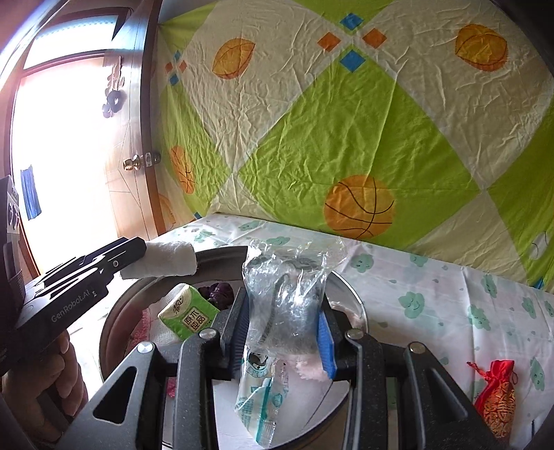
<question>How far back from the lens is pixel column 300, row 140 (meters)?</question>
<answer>0.394m.</answer>
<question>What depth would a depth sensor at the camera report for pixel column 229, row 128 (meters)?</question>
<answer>0.470m.</answer>
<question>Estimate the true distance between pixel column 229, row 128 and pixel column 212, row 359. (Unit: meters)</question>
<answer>0.524m.</answer>
